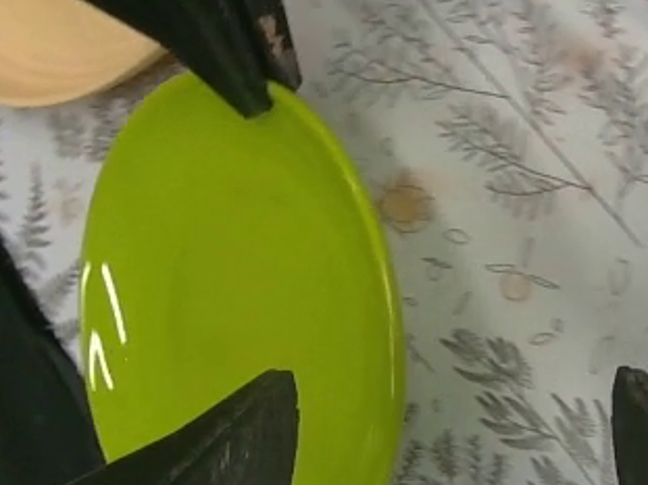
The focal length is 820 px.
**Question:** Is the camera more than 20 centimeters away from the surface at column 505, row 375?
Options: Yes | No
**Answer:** Yes

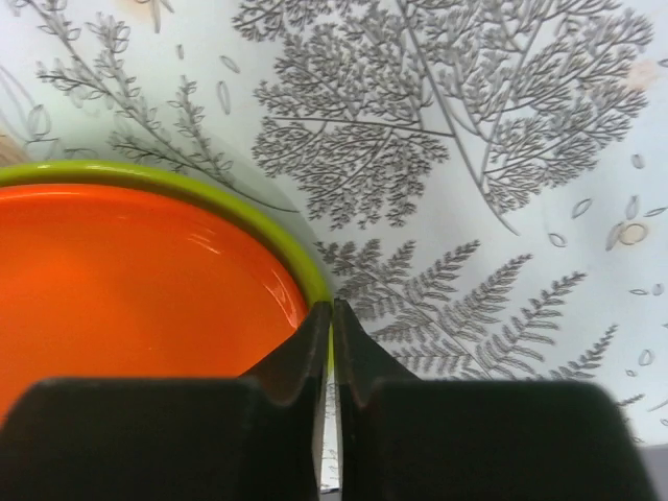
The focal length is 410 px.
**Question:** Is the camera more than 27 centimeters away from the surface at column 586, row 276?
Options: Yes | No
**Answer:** No

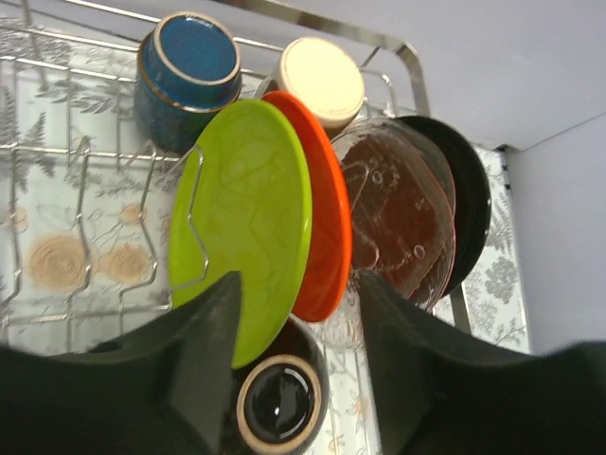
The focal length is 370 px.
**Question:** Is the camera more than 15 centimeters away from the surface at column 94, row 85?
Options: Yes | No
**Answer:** Yes

